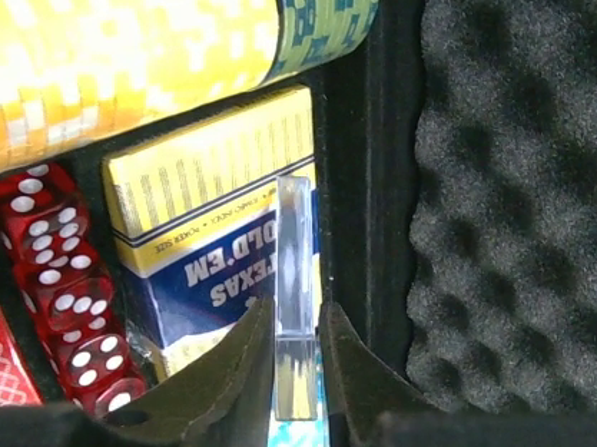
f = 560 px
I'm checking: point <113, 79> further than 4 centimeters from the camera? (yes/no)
yes
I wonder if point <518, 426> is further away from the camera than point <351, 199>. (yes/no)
no
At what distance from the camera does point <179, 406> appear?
8.0 centimeters
